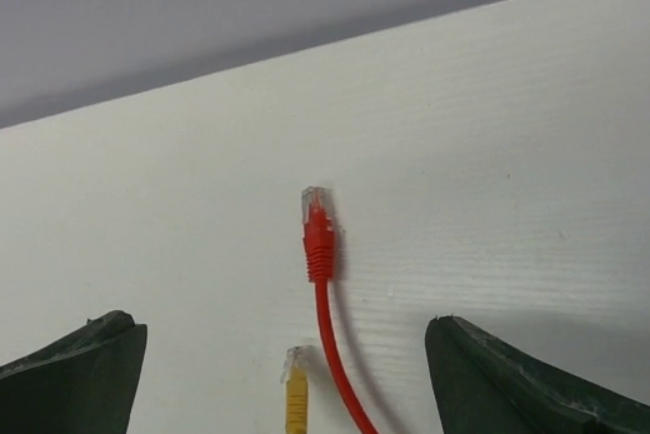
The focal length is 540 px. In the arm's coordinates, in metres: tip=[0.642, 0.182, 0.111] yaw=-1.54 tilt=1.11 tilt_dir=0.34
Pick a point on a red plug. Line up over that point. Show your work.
Red plug: at (314, 198)
Spot straight below the gripper: (401, 329)
Gap right in the image ≈ -0.037 m
Gap up in the image ≈ 0.060 m
Image right, in the arm's axes = (cos(yaw), sin(yaw)) = (cos(-1.54), sin(-1.54)) = (0.031, -1.000)
Image up, in the arm's axes = (-sin(yaw), cos(yaw)) = (1.000, 0.031)
Move = gap right * image right + gap up * image up = -0.037 * (0.031, -1.000) + 0.060 * (1.000, 0.031) = (0.059, 0.039) m
New position = tip + move = (0.642, 0.182) + (0.059, 0.039) = (0.701, 0.221) m
Distance to move = sqrt(0.059^2 + 0.039^2) = 0.071 m
Lined up before moving (within 0.02 m)? 0.071 >= 0.02, so no
